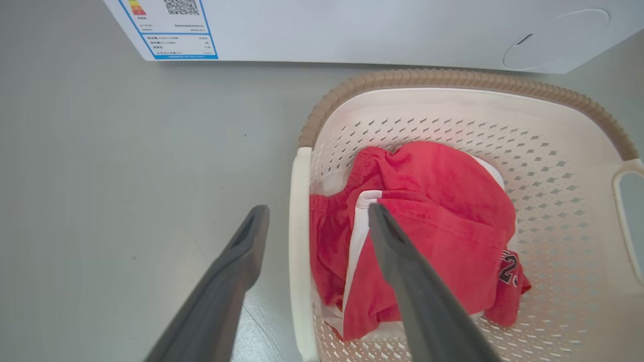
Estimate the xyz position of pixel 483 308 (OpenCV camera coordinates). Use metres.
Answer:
(0.156, 0.123, 0.231)

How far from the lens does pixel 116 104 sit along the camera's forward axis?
0.32 metres

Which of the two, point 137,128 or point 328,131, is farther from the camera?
point 137,128

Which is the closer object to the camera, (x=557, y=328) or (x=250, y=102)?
(x=557, y=328)

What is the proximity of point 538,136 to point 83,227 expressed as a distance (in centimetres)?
51.3

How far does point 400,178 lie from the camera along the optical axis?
0.838 ft

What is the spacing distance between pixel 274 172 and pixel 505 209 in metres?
0.27

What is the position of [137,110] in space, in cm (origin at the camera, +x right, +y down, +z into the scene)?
(-24.0, -9.2, 32.3)

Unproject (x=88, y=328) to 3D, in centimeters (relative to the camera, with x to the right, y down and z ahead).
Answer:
(-25.0, 15.7, 24.8)

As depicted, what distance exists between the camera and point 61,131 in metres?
0.30

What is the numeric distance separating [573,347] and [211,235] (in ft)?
1.26

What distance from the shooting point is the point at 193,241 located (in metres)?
0.29

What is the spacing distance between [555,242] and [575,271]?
0.04m

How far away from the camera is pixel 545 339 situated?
0.745ft

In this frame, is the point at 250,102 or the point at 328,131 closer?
the point at 328,131

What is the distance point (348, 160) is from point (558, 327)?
10.88 inches

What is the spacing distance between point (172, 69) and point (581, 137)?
477mm

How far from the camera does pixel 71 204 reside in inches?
11.09

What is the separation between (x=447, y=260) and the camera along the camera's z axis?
225mm

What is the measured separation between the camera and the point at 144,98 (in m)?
0.33

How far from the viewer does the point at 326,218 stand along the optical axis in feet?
0.90
